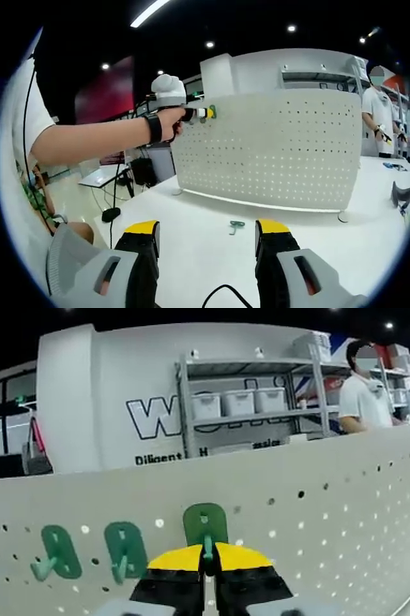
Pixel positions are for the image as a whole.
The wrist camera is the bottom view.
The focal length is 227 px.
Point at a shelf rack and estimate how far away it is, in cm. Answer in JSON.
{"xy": [258, 416], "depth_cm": 215.3}
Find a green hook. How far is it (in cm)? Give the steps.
Position in the image: (206, 527)
Endpoints: (185, 533), (227, 530)
Size in pixels = sqrt((227 - 185)**2 + (533 - 530)**2) = 42 px
Physical size ~ 2.4 cm
Depth = focal length * physical size / size in pixels = 227 * 2.4 / 42 = 13.0 cm
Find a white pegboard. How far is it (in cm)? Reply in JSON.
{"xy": [327, 519], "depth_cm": 16.2}
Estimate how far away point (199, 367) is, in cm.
211.1
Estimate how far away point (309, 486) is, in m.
0.16
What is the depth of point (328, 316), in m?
2.98
